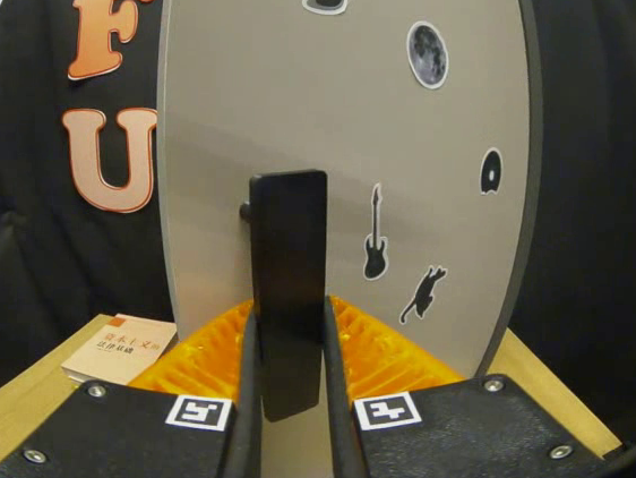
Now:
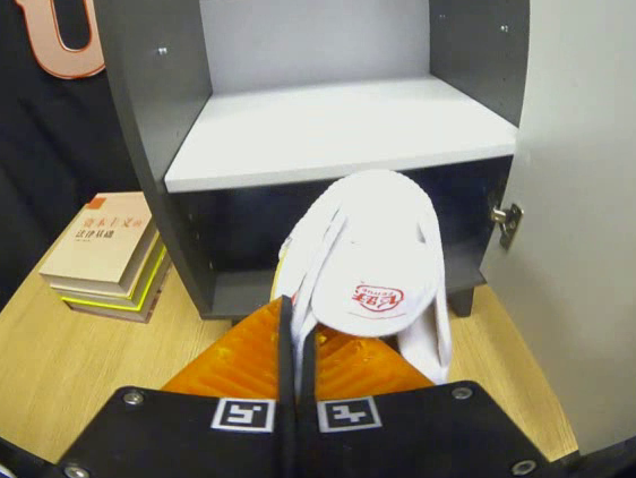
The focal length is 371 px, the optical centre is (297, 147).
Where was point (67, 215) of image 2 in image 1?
[80, 319]
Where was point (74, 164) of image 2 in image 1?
[93, 281]
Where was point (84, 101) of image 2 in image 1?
[113, 232]
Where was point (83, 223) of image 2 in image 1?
[104, 336]
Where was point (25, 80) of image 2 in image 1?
[60, 196]
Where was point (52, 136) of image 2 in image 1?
[78, 251]
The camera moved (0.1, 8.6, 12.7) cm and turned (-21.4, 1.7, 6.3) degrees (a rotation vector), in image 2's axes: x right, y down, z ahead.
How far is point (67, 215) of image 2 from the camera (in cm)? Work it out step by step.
Same point in image 1: (80, 319)
Lens distortion: too large to triangulate
Estimated depth ≈ 81.0 cm
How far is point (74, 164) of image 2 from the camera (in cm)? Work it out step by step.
Same point in image 1: (93, 281)
Lens distortion: too large to triangulate
Estimated depth ≈ 77.3 cm
